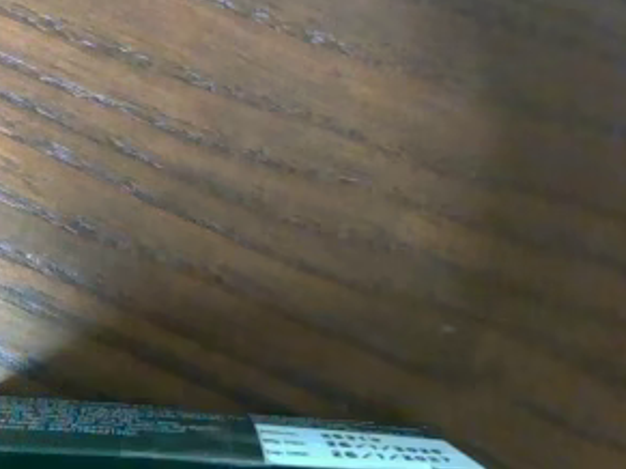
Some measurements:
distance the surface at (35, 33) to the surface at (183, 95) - 0.023 m
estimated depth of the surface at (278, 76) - 0.102 m
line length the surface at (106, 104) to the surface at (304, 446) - 0.054 m
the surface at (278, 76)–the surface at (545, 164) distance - 0.041 m
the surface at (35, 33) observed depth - 0.095 m
